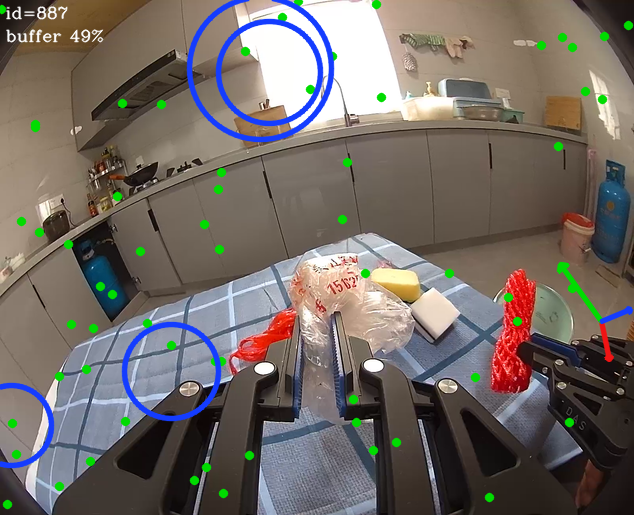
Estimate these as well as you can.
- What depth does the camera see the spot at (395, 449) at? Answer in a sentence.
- In camera coordinates, the spot at (395, 449) has a depth of 4.1 cm.
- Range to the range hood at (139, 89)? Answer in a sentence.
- The camera depth at the range hood at (139, 89) is 105.8 cm.
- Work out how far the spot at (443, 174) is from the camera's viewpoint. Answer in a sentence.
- Looking through the camera, the spot at (443, 174) is about 111.3 cm away.
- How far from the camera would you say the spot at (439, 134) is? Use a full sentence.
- The camera's distance to the spot at (439, 134) comes out to 101.2 cm.
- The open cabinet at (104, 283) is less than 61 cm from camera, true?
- no
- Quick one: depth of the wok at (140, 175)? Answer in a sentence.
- The range from the camera to the wok at (140, 175) is 136.6 cm.
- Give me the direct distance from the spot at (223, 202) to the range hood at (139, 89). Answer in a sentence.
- The distance of the spot at (223, 202) from the range hood at (139, 89) is about 116.0 cm.
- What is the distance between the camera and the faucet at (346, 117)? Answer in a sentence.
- In camera coordinates, the faucet at (346, 117) has a depth of 137.8 cm.
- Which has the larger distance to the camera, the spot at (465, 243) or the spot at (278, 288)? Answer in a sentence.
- Looking at the spot at (465, 243) and the spot at (278, 288), the one further back is the spot at (465, 243).
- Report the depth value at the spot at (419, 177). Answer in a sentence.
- Relative to the camera, the spot at (419, 177) sits at a depth of 113.6 cm.
